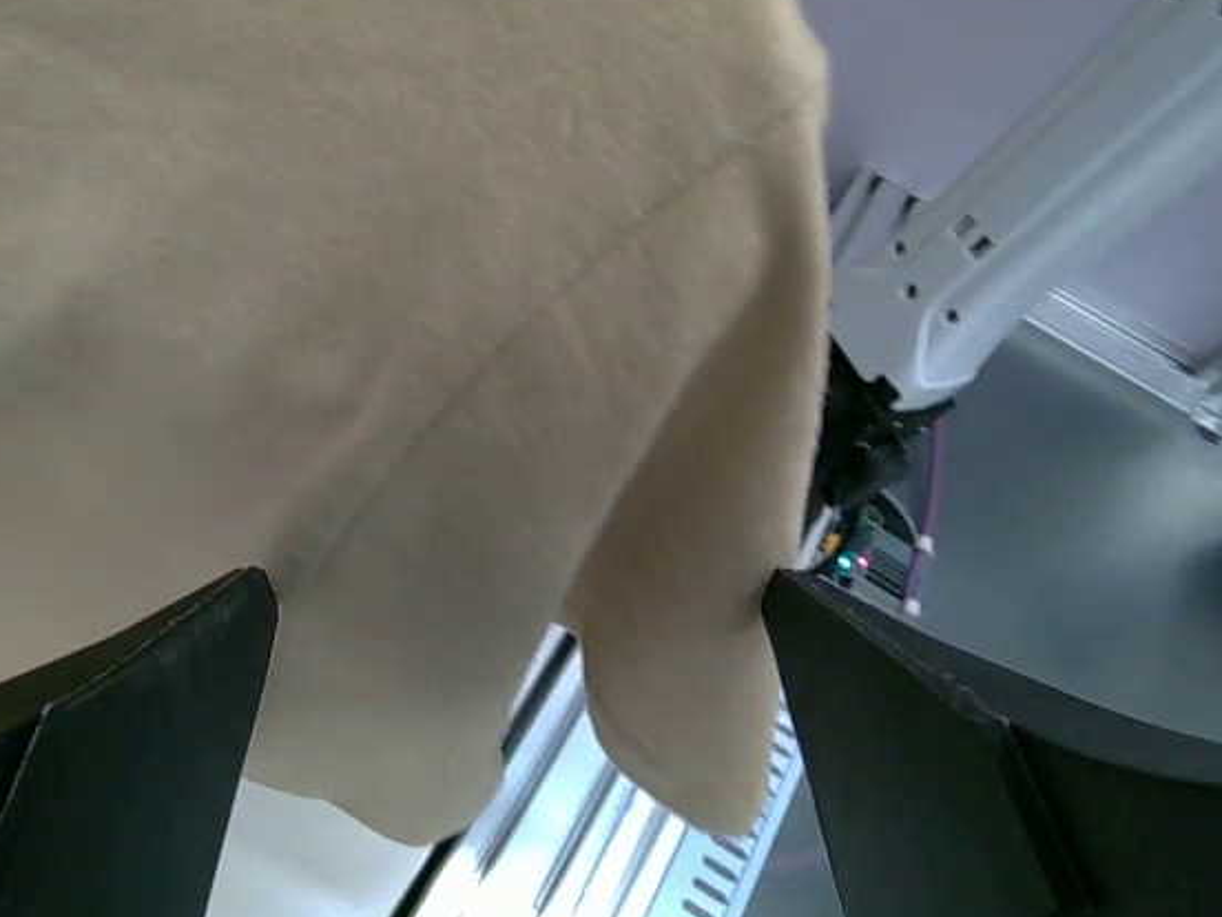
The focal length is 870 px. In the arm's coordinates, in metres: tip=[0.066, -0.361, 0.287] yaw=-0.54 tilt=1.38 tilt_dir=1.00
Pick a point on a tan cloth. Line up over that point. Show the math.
Tan cloth: pixel (539, 331)
Where the gripper would land: (507, 631)
Offset right in the image ≈ -0.004 m
Offset up in the image ≈ 0.035 m
Image right, in the arm's axes = (cos(yaw), sin(yaw)) = (cos(-0.54), sin(-0.54)) = (0.858, -0.514)
Image up, in the arm's axes = (-sin(yaw), cos(yaw)) = (0.514, 0.858)
Move = offset right · image right + offset up · image up = -0.004 · (0.858, -0.514) + 0.035 · (0.514, 0.858) = (0.015, 0.032) m
Goal = tip + move = (0.066, -0.361) + (0.015, 0.032) = (0.081, -0.329) m
Length of the move = √(0.015² + 0.032²) = 0.035 m
Lined up to begin with (within 0.02 m)? 0.035 ≥ 0.02, so no
